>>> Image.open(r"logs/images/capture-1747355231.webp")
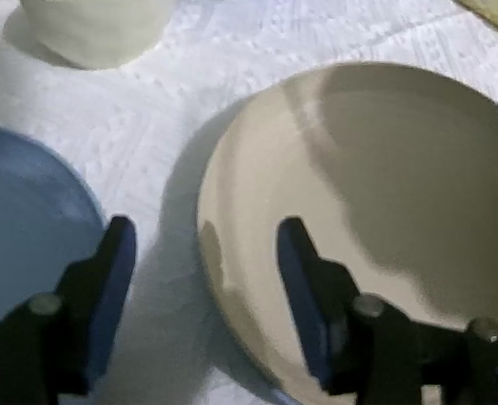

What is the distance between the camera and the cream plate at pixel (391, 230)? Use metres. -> 0.195
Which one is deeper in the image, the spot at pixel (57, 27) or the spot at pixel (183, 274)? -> spot at pixel (57, 27)
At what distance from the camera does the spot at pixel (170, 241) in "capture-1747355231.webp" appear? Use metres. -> 0.187
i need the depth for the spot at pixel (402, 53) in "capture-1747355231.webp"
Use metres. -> 0.290
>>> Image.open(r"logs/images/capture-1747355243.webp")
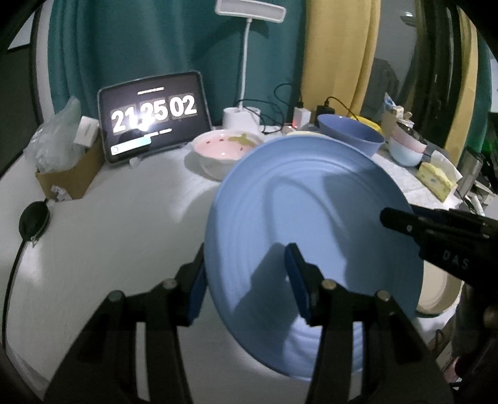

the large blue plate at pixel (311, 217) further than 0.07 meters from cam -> Yes
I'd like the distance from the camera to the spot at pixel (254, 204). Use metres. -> 0.137
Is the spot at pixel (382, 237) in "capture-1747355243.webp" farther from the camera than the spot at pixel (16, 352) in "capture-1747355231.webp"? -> Yes
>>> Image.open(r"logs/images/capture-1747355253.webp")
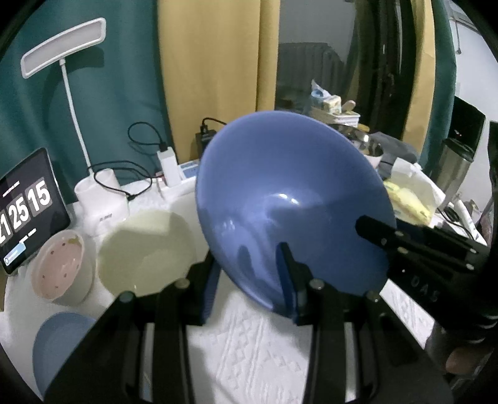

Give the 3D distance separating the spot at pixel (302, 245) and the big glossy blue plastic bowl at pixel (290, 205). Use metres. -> 0.043
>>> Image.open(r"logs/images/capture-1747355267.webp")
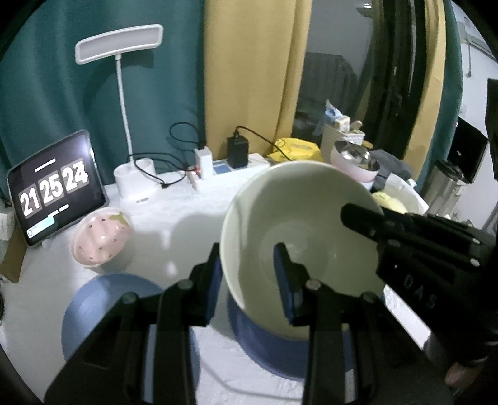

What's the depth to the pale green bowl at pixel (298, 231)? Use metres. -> 0.167
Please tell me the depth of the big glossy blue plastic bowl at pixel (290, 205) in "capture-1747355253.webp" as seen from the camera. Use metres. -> 0.191
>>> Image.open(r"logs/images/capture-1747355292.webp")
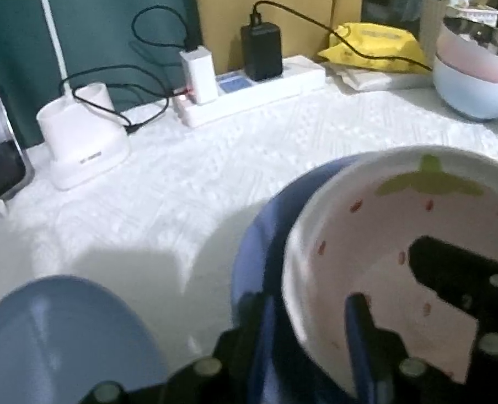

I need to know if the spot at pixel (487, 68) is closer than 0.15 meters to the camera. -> No
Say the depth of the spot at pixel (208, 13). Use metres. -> 0.368
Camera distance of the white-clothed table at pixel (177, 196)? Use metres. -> 0.300
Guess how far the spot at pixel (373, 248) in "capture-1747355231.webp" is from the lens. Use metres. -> 0.189
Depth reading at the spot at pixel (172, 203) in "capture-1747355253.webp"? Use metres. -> 0.319
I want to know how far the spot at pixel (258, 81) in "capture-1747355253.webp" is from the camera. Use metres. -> 0.332
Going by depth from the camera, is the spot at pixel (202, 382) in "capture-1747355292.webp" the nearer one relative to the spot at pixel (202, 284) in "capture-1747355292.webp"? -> Yes
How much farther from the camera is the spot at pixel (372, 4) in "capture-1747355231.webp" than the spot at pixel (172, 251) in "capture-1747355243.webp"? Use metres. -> 0.128
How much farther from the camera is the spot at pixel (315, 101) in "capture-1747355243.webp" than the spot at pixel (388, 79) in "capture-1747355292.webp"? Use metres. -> 0.082
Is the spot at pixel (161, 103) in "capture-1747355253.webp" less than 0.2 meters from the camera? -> No
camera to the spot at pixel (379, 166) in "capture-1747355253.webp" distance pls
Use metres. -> 0.332
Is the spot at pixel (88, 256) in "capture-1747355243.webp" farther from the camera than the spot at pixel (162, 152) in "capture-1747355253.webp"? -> No
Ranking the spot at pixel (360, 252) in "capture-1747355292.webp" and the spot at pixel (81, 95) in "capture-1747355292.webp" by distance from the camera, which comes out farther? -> spot at pixel (81, 95) in "capture-1747355292.webp"
